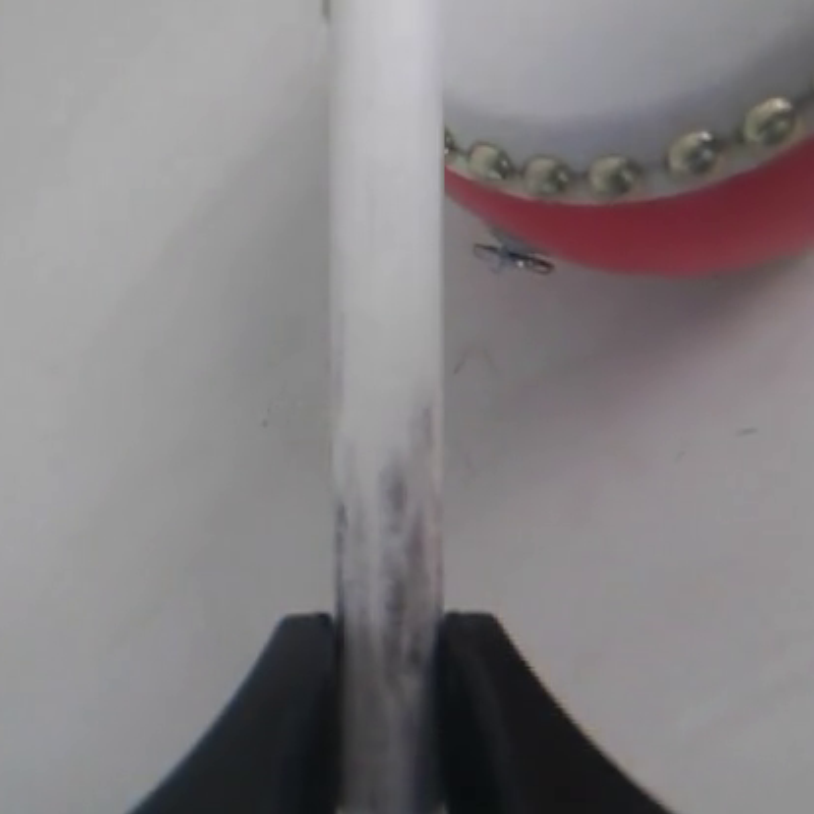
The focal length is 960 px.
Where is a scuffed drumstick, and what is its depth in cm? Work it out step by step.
Location: (386, 335)
Endpoints: (333, 472), (441, 471)
Apparent span = sqrt((441 - 333)**2 + (472 - 471)**2) = 108 px
True span ~ 1.2 cm
Distance = focal length * true span / apparent span = 960 * 1.2 / 108 = 10.7 cm
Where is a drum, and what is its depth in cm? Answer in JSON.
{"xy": [716, 207], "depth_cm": 16.5}
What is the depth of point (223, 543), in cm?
32.9
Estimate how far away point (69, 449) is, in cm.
36.4
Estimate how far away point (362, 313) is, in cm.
10.6
